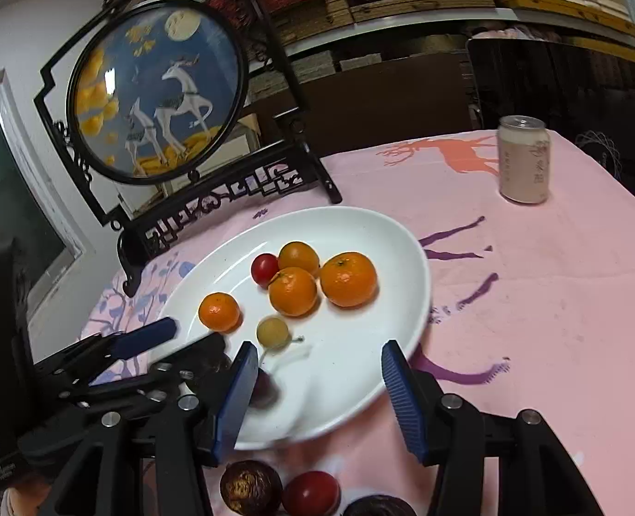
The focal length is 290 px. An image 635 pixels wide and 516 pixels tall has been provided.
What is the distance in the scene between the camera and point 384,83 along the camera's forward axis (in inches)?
34.50

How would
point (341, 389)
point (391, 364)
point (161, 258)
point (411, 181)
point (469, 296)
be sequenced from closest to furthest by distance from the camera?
point (391, 364) < point (341, 389) < point (469, 296) < point (411, 181) < point (161, 258)

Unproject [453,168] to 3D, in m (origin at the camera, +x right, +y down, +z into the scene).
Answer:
(0.192, -0.129, 0.357)

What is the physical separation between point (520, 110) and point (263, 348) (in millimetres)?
1049

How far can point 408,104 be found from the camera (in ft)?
2.935

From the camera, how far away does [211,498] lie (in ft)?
0.439

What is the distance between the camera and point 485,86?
2.277 ft

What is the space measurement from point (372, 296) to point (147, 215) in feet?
1.339

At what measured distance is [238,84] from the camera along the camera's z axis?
0.350m

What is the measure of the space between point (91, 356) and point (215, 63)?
39.5cm

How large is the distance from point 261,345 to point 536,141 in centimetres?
32.5

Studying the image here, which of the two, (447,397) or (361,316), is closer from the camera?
(447,397)

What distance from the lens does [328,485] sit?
0.380 ft

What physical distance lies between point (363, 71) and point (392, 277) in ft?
3.149

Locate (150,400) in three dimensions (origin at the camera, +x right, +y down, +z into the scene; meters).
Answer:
(-0.069, 0.057, 0.091)

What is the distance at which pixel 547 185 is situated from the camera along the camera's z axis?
232 millimetres

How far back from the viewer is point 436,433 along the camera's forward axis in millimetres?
63

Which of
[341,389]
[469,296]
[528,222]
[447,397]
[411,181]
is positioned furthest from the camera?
[411,181]

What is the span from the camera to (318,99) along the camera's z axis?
3.225 feet

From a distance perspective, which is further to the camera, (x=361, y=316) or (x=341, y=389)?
(x=361, y=316)

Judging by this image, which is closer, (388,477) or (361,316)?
(388,477)

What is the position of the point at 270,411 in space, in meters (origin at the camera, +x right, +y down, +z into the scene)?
(-0.033, 0.106, 0.175)

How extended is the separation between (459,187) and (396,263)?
0.560 ft
